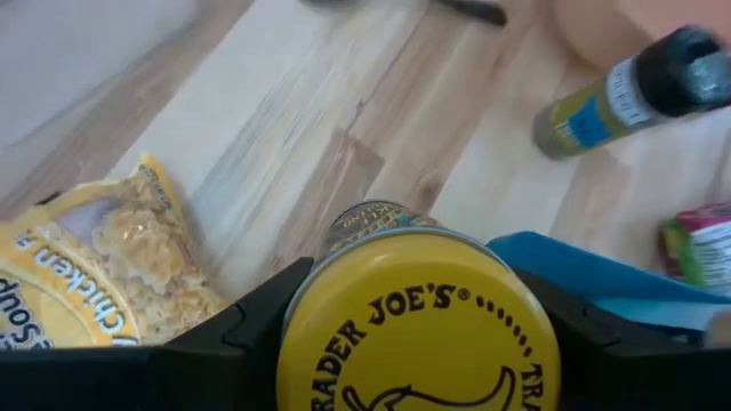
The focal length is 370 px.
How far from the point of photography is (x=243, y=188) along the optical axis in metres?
0.226

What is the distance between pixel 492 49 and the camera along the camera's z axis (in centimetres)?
28.8

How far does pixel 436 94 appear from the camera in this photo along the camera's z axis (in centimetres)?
27.0

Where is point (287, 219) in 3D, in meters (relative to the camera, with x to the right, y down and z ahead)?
(-0.050, 0.006, 0.230)

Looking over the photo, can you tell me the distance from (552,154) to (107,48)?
12.11 inches

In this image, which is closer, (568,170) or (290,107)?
(290,107)

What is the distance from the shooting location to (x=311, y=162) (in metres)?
0.239

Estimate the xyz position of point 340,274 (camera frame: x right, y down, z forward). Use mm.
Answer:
(-4, 11, 61)

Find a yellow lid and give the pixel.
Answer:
(417, 320)

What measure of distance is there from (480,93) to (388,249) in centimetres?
25.2

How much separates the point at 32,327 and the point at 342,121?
18.9 cm

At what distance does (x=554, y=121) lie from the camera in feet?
0.872

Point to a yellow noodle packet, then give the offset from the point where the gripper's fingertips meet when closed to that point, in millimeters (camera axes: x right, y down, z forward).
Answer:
(103, 274), offset (-127, 10, 53)

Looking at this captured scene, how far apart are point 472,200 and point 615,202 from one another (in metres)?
0.128

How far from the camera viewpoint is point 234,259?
219 millimetres

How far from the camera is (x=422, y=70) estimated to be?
0.885ft

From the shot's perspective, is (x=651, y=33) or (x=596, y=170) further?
(x=596, y=170)

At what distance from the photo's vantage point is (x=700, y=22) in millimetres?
284

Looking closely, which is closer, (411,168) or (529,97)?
(411,168)
